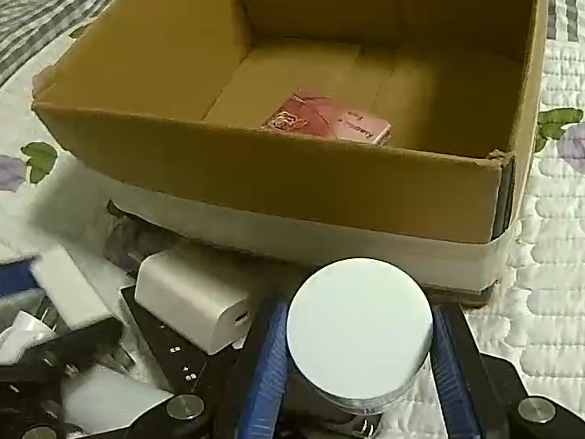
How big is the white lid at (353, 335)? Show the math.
Actual size ≈ 3.4 cm
Edges: (312, 384), (407, 274)
Apparent size = sqrt((407 - 312)^2 + (384 - 274)^2) = 145 px
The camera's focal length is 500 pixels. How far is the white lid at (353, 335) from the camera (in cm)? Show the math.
Distance from the camera = focal length * actual size / apparent size = 500 * 3.4 / 145 = 11.7 cm
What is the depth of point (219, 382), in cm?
8.3
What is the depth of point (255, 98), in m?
0.328
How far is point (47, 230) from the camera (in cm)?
27.0
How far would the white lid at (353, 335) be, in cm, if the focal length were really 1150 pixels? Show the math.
Distance from the camera = focal length * actual size / apparent size = 1150 * 3.4 / 145 = 27.0 cm
